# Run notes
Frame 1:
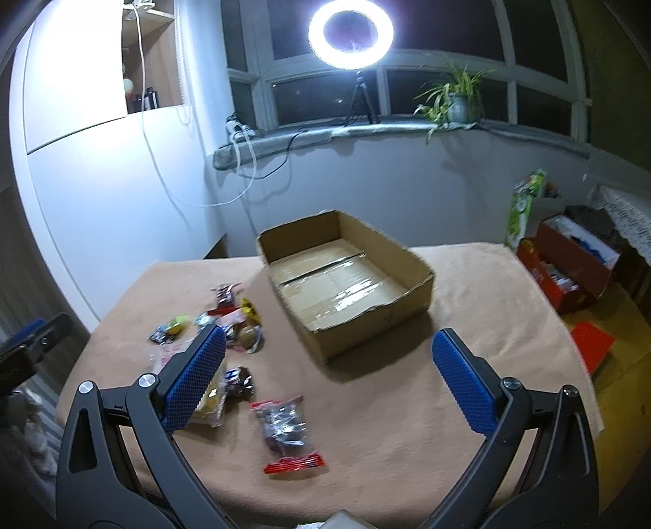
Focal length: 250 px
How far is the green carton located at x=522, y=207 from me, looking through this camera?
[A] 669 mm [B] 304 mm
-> A
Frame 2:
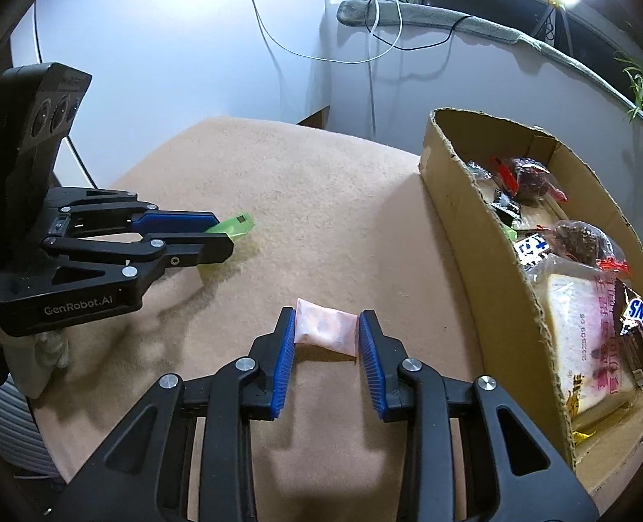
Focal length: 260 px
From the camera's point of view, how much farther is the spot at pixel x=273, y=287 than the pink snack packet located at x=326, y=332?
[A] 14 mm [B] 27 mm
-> B
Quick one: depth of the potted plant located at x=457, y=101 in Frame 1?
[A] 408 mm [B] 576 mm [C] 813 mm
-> B
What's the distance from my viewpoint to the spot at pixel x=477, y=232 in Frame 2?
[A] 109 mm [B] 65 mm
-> A
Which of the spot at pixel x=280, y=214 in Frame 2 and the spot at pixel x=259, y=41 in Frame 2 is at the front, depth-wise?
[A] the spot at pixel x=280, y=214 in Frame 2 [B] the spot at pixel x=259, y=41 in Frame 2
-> A
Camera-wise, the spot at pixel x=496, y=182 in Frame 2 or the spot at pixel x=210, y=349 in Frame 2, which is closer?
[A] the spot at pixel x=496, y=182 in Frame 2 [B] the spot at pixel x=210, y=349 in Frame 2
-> B
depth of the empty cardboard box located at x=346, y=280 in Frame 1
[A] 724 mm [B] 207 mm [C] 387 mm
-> C
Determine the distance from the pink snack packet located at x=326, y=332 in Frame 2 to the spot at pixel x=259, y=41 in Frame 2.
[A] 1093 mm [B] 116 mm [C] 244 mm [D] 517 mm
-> D
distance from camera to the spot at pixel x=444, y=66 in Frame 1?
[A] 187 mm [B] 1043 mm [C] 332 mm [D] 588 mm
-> B
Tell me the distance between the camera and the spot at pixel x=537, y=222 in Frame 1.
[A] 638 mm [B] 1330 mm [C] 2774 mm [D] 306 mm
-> A
